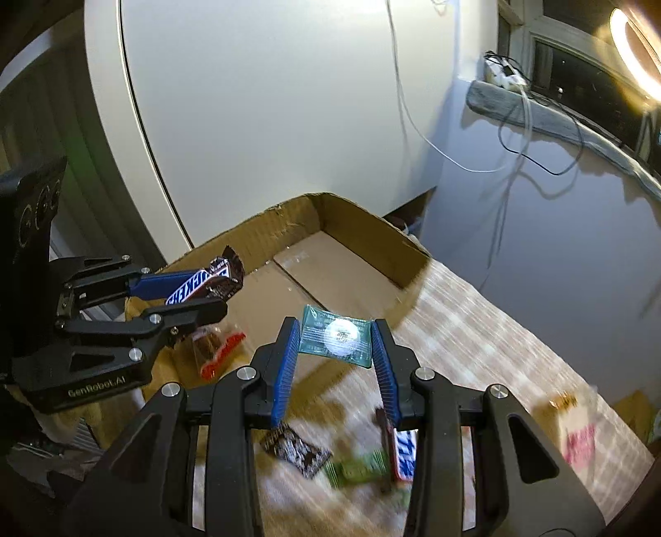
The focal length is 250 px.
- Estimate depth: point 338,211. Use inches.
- about 11.7 in
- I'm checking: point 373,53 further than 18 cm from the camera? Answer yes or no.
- yes
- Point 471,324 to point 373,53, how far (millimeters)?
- about 407 mm
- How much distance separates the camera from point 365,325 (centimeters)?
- about 12.5 cm
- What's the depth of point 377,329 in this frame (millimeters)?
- about 114 mm
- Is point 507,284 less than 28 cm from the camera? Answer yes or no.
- no
